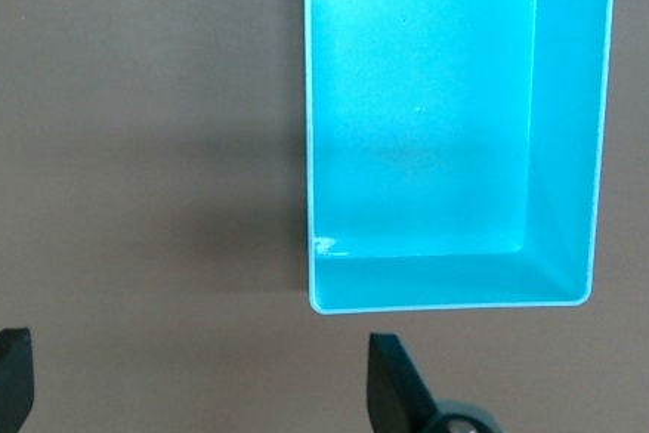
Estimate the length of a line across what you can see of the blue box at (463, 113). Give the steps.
Actual span: about 24.9 cm
Edge pixels: (307, 116), (605, 112)
Span in pixels = sqrt((605 - 307)^2 + (116 - 112)^2) = 298 px
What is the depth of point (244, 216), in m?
0.573
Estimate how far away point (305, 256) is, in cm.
57.9
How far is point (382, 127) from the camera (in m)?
0.557
